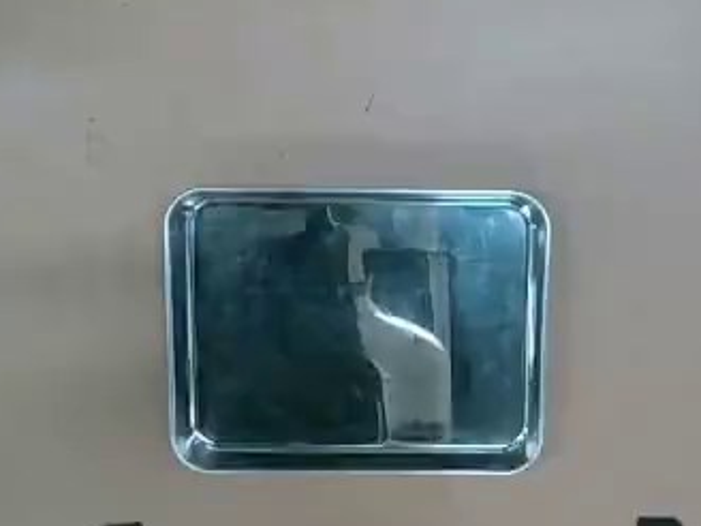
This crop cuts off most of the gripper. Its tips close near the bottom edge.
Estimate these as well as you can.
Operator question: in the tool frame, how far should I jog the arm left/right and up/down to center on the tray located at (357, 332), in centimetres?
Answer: 5.5 centimetres left, 6.5 centimetres down.
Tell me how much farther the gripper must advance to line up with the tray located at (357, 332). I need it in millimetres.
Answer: 429 millimetres.
